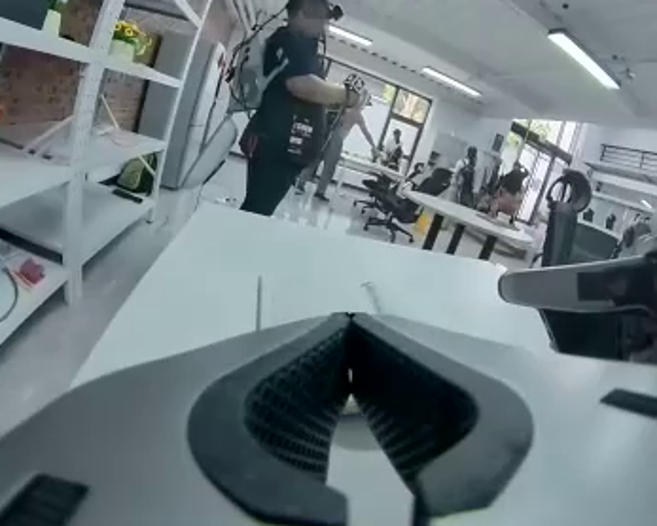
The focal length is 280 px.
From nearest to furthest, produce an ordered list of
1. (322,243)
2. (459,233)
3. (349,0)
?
(322,243) < (459,233) < (349,0)

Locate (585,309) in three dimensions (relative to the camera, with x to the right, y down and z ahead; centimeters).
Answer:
(16.7, 4.2, 15.5)

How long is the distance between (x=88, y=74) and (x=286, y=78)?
776 mm

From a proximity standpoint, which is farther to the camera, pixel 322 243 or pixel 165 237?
pixel 165 237

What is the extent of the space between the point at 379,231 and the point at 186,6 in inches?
120.24

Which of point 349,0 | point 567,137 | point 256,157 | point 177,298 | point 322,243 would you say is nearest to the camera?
point 177,298

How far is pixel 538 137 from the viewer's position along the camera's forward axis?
3843 millimetres

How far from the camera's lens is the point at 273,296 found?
373 mm

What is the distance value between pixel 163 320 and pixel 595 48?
399.6 centimetres

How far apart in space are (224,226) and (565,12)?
337.6 centimetres

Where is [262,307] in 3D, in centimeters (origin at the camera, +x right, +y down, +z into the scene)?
(-7.7, 5.4, 34.5)

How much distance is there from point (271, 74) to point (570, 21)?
3.026 m

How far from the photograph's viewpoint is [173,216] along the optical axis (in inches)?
85.78

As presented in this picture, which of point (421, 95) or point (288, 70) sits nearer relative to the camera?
point (288, 70)

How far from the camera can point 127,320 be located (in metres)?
0.253

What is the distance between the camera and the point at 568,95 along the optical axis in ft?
10.007

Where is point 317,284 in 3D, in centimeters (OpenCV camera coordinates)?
(-1.7, 3.3, 43.3)

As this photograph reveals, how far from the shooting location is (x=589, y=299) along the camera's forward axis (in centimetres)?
15.2

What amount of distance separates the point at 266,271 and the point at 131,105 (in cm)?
272.9

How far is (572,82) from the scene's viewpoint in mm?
2650

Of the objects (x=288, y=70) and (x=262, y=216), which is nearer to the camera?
(x=262, y=216)

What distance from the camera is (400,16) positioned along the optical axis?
9.232 feet

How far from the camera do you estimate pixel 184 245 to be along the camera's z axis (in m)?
0.408
